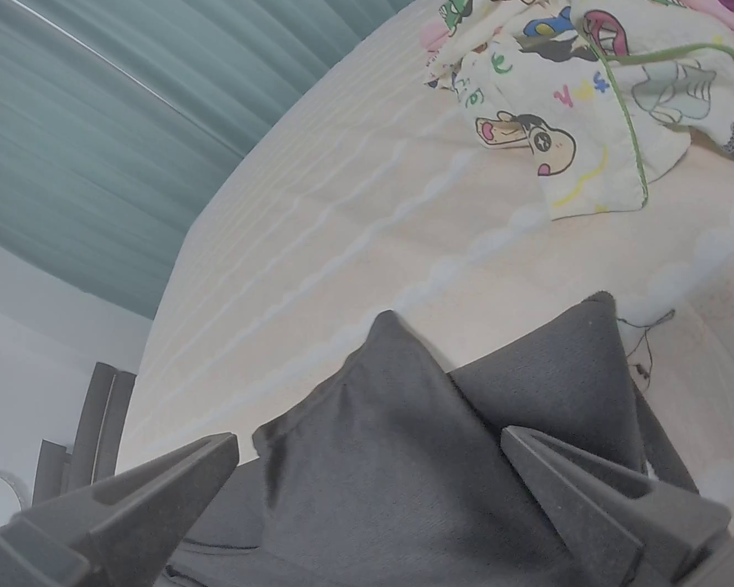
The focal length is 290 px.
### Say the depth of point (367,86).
It's roughly 436 millimeters from the lens.

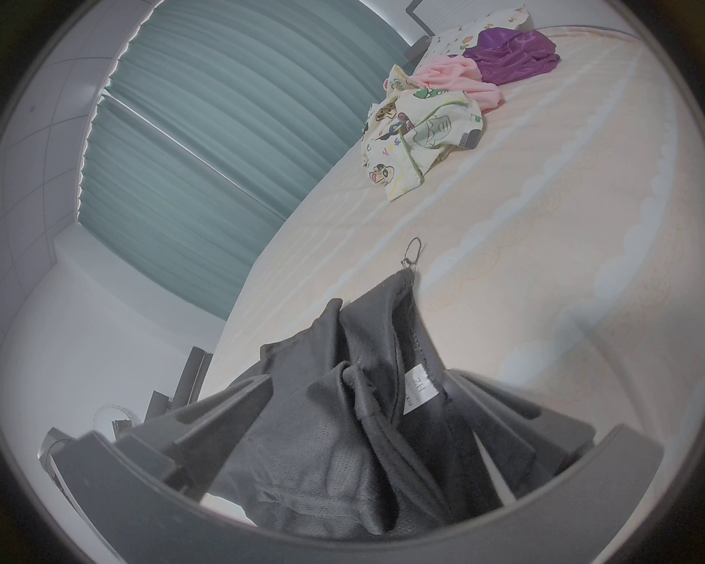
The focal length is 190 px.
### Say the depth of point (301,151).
It's roughly 1233 millimeters from the lens.

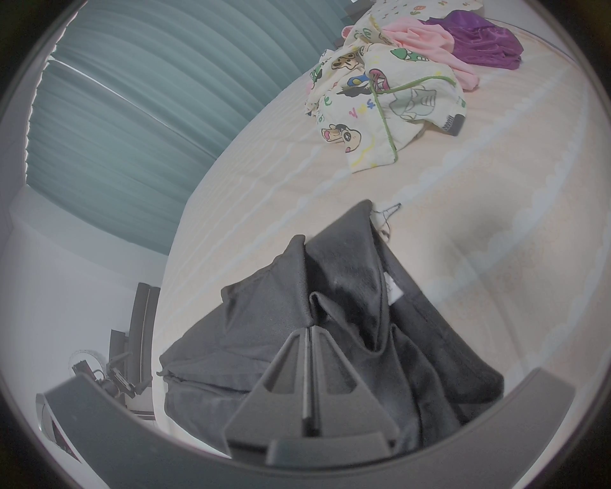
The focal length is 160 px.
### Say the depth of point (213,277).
It's roughly 281 millimeters from the lens.

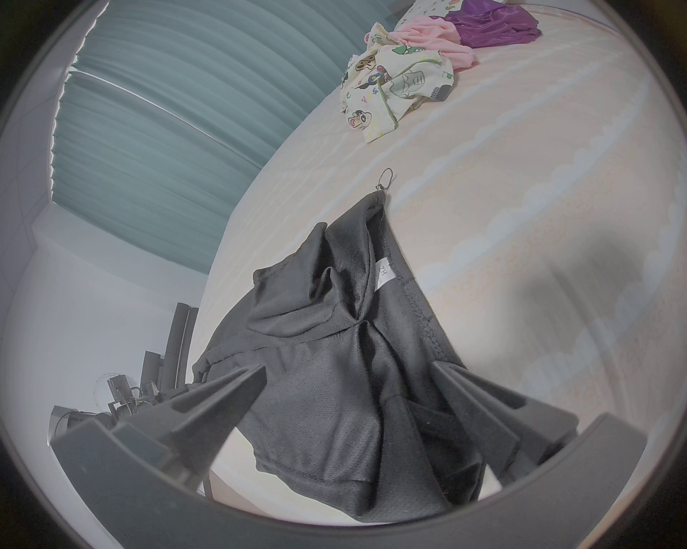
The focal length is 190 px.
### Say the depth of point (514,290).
It's roughly 72 millimeters from the lens.

